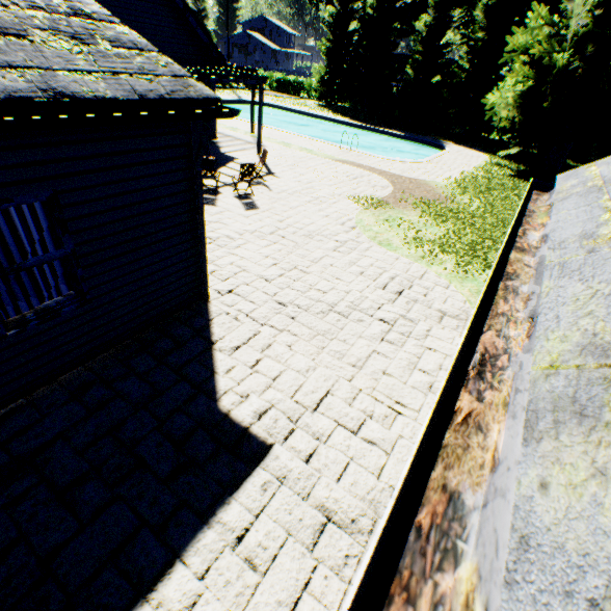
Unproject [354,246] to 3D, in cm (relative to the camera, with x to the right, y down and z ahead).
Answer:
(139, -167, 941)

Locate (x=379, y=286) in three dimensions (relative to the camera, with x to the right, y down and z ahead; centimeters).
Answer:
(176, -46, 788)

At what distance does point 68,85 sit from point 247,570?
5.16m

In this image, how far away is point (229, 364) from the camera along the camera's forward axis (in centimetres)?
538

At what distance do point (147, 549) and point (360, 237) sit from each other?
864 cm

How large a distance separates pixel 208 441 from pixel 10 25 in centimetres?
483

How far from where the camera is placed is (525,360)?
125cm

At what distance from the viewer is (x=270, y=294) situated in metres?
7.06

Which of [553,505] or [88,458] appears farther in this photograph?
[88,458]

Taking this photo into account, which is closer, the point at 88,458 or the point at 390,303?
the point at 88,458

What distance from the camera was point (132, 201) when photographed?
4565 mm

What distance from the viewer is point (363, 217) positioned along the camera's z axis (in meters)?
11.3

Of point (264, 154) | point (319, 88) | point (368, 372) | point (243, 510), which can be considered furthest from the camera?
point (319, 88)

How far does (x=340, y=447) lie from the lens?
14.6 ft

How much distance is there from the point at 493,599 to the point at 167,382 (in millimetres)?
4956

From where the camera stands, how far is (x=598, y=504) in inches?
22.9

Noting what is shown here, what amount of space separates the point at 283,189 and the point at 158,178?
8336mm

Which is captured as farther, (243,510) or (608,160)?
(243,510)

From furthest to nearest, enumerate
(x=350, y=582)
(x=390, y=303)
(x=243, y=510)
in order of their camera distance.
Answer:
(x=390, y=303), (x=243, y=510), (x=350, y=582)

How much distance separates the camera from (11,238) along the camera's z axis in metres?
3.89

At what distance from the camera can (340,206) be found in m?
11.9

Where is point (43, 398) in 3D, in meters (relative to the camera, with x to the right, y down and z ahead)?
(-3.54, 1.25, 4.49)

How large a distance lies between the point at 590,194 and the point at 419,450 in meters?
2.45
